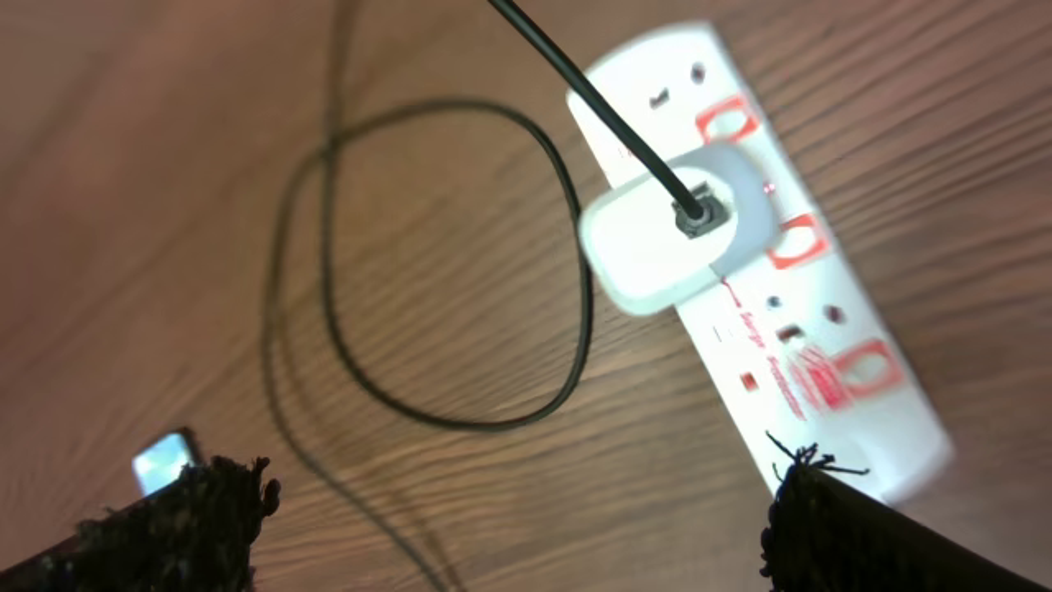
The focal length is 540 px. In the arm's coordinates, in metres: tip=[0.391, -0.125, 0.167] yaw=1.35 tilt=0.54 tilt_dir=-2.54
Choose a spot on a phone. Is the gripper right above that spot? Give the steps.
Phone: pixel (158, 462)
Going straight down, the gripper lands at: (668, 343)
Offset right in the image ≈ -0.388 m
Offset up in the image ≈ -0.124 m
Image right, in the arm's axes = (cos(yaw), sin(yaw)) = (cos(1.35), sin(1.35)) = (0.219, 0.976)
Image up, in the arm's axes = (-sin(yaw), cos(yaw)) = (-0.976, 0.219)
Move = offset right × image right + offset up × image up = -0.388 × (0.219, 0.976) + (-0.124) × (-0.976, 0.219) = (0.036, -0.406) m
Goal = tip + move = (0.391, -0.125) + (0.036, -0.406) = (0.427, -0.531) m
Length of the move = √(0.036² + (-0.406)²) = 0.408 m
Lined up (within 0.02 m)? 0.408 ≥ 0.02, so no
